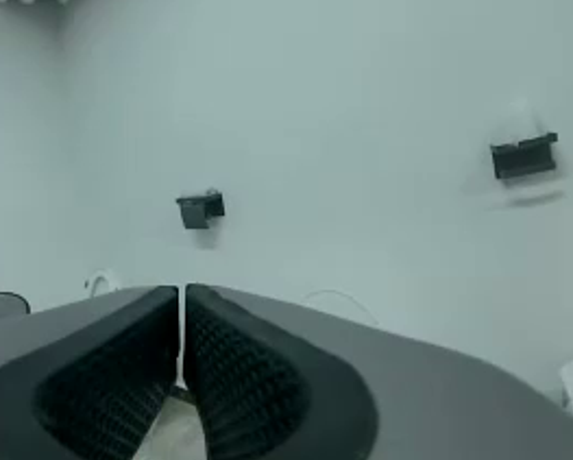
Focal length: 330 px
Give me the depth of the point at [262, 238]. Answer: 52.1 in
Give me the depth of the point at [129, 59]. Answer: 55.2 in
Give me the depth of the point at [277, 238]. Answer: 51.0 in
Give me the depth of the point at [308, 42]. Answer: 41.2 in
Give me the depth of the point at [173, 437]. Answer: 59.8 in
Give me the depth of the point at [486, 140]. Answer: 36.7 in
